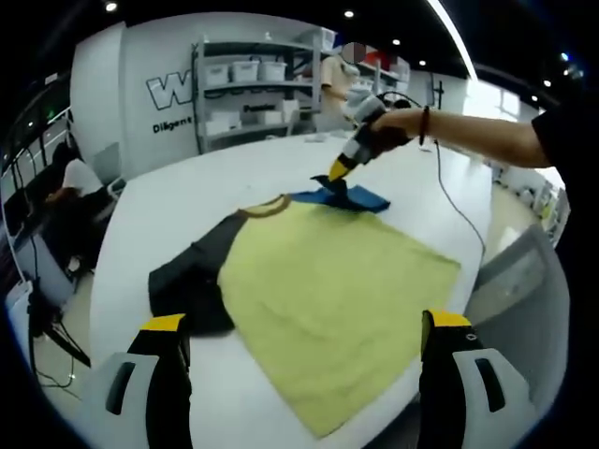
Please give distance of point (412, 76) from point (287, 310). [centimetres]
roughly 603.4 cm
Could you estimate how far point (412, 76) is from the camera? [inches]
141.9 in from the camera.
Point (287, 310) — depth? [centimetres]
Roughly 24.7 cm.
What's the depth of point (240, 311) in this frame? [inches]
Its depth is about 9.4 in.
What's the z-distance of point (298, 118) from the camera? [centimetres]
The depth is 195.6 cm.
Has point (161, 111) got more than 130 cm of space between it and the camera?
yes
